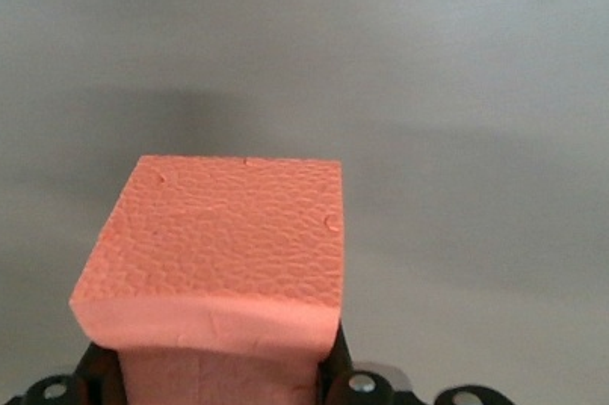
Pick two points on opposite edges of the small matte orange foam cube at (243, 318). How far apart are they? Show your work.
Physical size ≈ 5.6 cm
Edge pixels: (75, 315), (337, 321)
Size in pixels = √((337 − 75)² + (321 − 315)²) = 262 px
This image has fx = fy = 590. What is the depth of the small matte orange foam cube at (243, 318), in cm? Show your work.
Depth = focal length × physical size ÷ size in pixels = 590 × 5.6 ÷ 262 = 12.6 cm
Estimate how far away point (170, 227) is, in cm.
14.1
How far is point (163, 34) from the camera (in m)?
0.29
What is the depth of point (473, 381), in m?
0.31
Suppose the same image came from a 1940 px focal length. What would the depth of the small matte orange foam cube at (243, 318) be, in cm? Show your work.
Depth = focal length × physical size ÷ size in pixels = 1940 × 5.6 ÷ 262 = 41.5 cm
